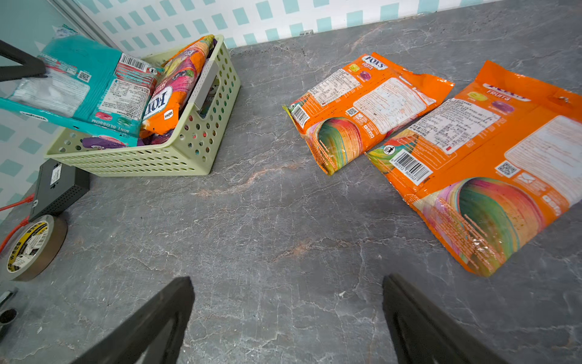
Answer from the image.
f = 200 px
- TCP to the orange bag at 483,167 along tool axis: 10.6 centimetres
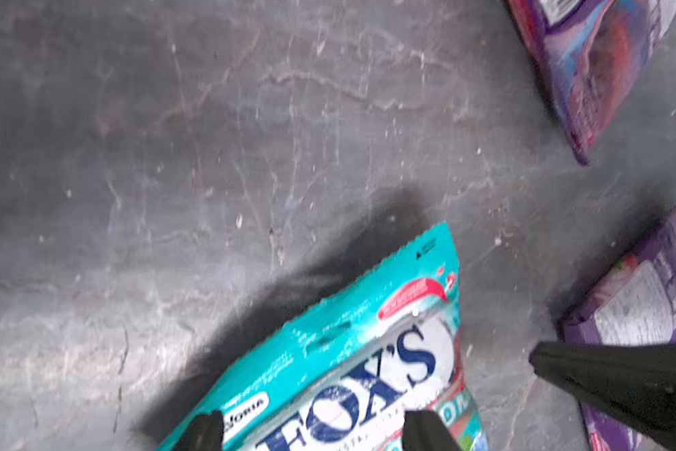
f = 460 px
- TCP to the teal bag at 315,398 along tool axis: 5.2 centimetres
